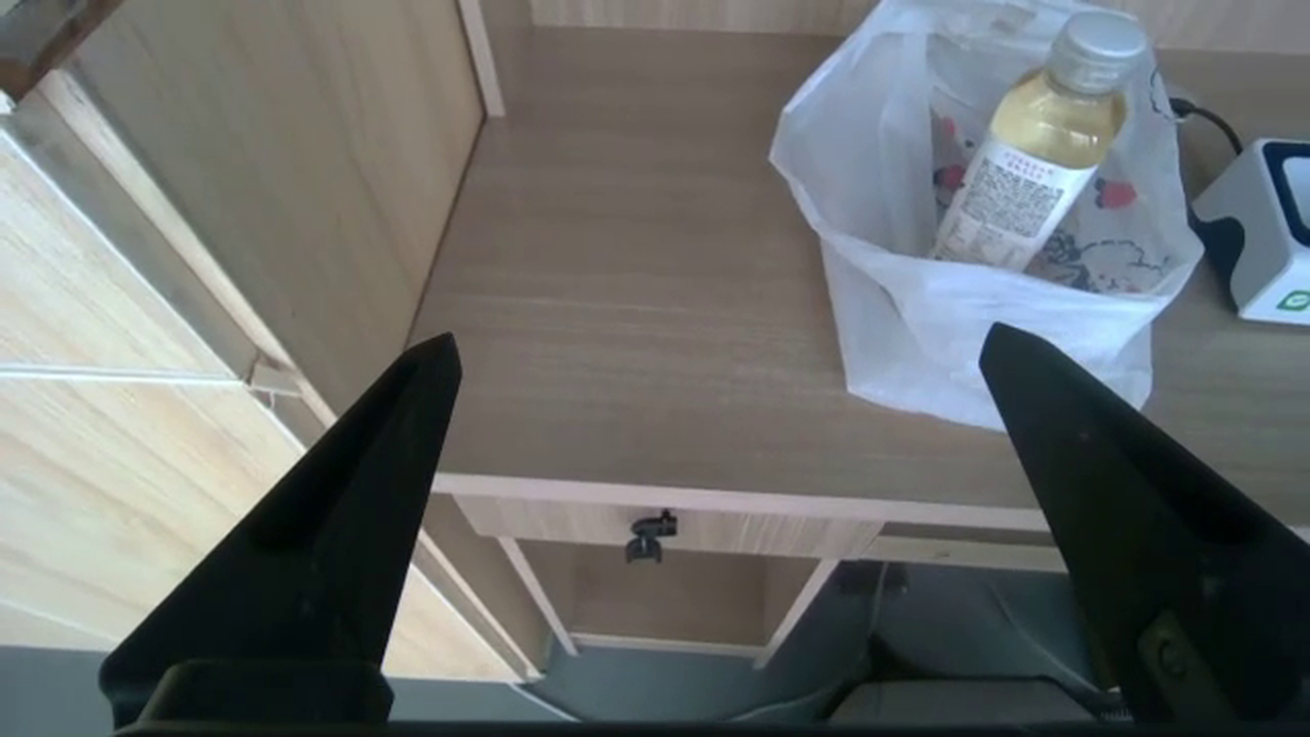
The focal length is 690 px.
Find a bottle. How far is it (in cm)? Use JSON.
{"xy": [1061, 111], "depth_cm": 32.8}
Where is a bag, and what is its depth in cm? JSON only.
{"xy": [885, 121], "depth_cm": 48.3}
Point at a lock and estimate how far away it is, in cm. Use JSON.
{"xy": [651, 529], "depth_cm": 40.5}
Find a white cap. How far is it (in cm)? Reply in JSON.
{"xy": [1102, 41], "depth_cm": 30.5}
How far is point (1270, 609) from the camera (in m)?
0.071
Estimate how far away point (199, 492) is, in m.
0.390
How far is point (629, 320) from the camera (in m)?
0.432
